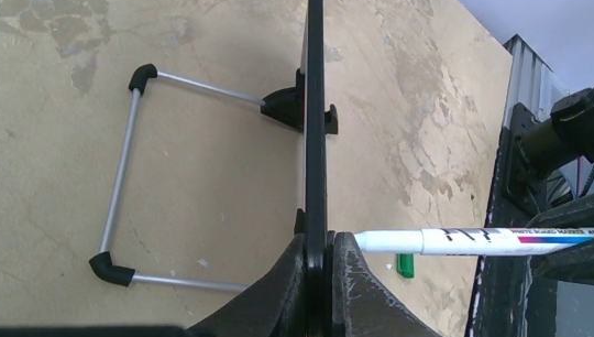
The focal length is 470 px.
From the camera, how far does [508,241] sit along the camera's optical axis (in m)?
0.167

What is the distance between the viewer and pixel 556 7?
729 millimetres

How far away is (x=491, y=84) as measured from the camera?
2.191ft

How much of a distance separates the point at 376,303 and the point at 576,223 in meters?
0.127

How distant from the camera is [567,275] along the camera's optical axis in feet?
0.558

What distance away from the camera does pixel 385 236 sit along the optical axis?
0.559 ft

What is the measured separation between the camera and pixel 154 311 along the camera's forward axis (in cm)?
29.2

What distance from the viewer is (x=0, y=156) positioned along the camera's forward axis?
289 mm

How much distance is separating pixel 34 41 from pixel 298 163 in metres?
0.205

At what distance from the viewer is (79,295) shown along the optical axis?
0.907ft

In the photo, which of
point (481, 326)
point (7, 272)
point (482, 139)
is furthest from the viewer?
point (482, 139)

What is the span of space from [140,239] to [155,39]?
16.6 cm

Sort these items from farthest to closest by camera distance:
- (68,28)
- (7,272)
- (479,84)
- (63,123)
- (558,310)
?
1. (479,84)
2. (558,310)
3. (68,28)
4. (63,123)
5. (7,272)

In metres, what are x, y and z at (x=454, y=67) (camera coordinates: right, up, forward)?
(0.219, 0.139, 0.632)

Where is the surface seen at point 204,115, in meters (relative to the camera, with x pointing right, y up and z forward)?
(-0.070, 0.041, 0.376)

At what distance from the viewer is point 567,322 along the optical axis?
486mm

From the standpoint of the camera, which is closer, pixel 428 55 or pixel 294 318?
pixel 294 318

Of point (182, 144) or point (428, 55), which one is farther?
point (428, 55)

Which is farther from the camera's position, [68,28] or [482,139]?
[482,139]

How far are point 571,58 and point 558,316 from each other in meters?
0.497

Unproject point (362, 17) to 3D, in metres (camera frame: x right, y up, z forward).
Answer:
(0.080, 0.182, 0.562)

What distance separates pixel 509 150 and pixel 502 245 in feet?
1.550

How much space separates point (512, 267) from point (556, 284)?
7.3 centimetres
